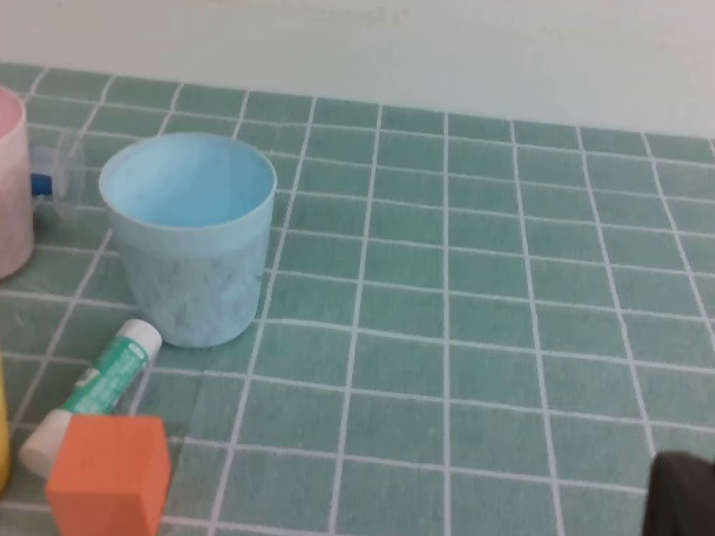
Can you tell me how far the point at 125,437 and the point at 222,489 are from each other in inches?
2.09

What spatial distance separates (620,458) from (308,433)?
0.484 ft

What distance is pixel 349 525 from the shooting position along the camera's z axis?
35.0 cm

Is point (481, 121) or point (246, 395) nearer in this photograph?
point (246, 395)

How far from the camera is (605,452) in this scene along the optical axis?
1.288 feet

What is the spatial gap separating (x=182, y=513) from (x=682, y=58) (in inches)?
18.48

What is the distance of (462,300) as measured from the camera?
469 mm

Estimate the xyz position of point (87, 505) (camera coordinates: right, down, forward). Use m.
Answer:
(-0.102, 0.090, 0.316)

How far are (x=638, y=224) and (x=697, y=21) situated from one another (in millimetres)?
158

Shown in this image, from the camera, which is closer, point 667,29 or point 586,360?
point 586,360

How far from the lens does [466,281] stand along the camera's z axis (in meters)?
0.482

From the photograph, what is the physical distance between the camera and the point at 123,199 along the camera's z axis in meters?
0.394

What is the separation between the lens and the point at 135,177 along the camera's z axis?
0.402 m

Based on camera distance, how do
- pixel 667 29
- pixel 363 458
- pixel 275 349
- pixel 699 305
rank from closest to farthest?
pixel 363 458, pixel 275 349, pixel 699 305, pixel 667 29

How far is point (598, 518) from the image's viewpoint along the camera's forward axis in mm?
364

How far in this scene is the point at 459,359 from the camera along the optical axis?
0.432 m

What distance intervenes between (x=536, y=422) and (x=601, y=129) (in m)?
0.308

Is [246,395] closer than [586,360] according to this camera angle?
Yes

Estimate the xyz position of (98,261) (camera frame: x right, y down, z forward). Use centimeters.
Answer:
(-14.4, -0.3, 46.6)

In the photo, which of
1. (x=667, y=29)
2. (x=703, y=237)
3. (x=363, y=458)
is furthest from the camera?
(x=667, y=29)

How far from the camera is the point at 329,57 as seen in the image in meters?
0.617

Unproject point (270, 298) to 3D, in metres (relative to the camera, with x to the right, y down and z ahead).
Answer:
(-0.048, 0.017, 0.455)

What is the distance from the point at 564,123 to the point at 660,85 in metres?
0.072
